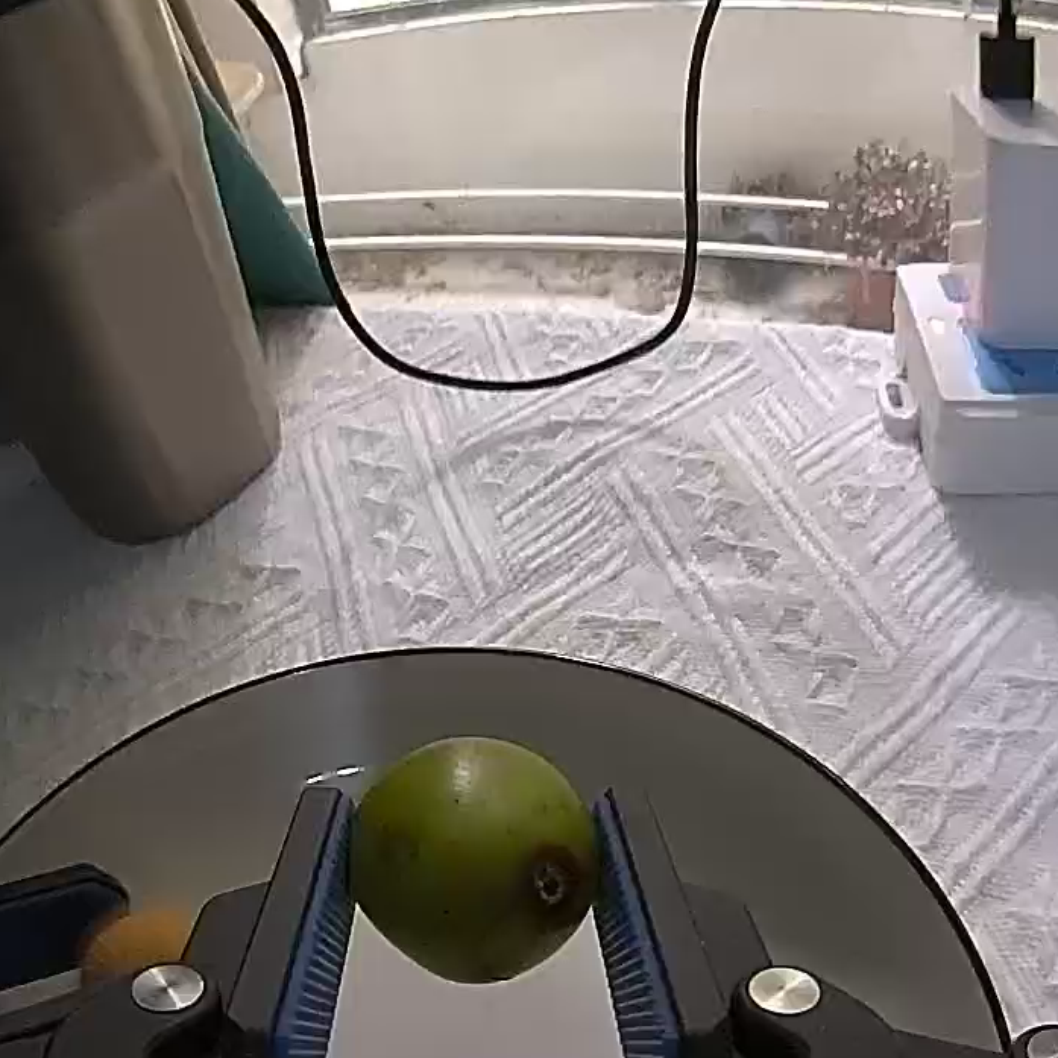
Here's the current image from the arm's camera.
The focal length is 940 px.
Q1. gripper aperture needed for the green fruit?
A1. Roughly 1.2 inches

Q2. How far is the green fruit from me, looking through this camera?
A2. Roughly 4.2 inches

